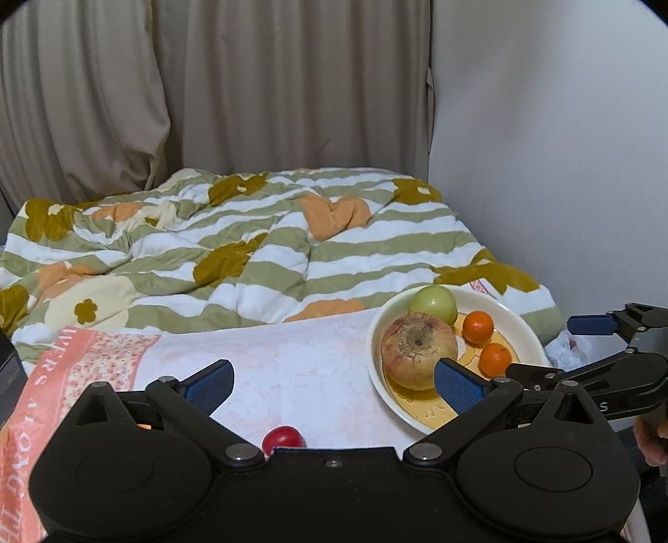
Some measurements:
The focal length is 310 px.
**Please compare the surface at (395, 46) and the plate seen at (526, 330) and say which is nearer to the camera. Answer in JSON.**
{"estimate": "plate seen at (526, 330)"}

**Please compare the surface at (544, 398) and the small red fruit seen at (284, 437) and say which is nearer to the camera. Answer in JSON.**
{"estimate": "surface at (544, 398)"}

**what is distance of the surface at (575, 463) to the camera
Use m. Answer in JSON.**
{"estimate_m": 0.045}

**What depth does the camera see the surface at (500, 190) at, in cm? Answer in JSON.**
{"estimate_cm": 88.4}

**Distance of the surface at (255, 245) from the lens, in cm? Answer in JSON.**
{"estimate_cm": 77.1}

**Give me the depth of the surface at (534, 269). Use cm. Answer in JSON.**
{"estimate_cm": 80.2}

